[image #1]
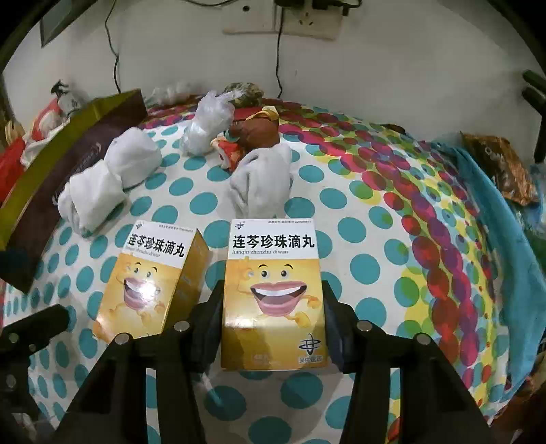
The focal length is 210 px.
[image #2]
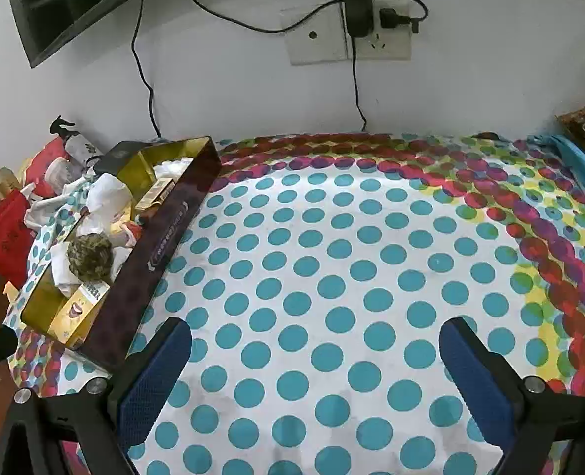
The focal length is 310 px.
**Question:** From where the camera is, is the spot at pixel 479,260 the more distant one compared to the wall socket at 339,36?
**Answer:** no

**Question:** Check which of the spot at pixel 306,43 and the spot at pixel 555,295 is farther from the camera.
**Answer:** the spot at pixel 306,43

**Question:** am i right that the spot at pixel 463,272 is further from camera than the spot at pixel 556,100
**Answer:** no

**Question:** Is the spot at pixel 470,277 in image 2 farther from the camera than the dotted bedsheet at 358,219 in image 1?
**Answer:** yes

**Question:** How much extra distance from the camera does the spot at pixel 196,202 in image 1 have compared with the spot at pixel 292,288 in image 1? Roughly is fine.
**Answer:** around 3 inches

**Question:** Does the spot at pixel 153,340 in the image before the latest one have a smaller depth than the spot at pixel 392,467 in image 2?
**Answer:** yes

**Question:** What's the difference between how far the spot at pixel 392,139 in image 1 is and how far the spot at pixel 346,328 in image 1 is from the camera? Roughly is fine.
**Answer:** around 7 inches

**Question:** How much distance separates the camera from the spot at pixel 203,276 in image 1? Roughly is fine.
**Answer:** around 5 inches

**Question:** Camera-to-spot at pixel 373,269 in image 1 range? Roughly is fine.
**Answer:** around 6 inches

